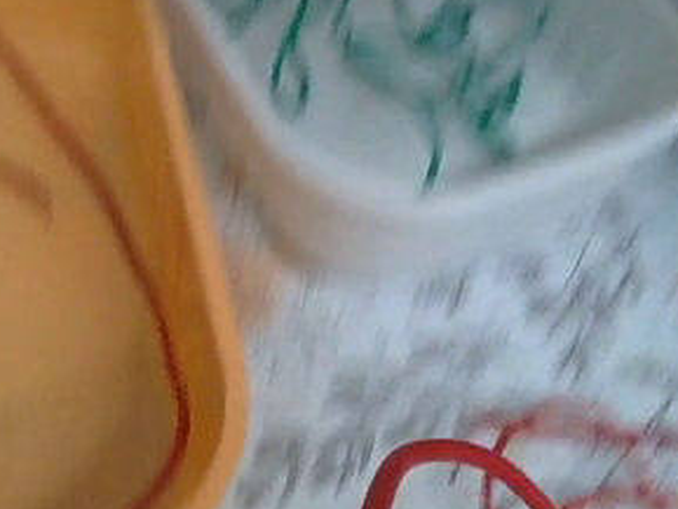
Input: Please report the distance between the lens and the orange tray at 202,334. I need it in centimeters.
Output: 24.1
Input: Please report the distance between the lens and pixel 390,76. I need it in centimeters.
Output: 37.1
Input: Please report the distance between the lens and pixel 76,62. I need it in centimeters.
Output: 34.5
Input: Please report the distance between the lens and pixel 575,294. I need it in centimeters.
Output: 32.7
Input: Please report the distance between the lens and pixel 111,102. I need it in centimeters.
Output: 33.7
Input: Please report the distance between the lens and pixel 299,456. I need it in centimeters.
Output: 27.8
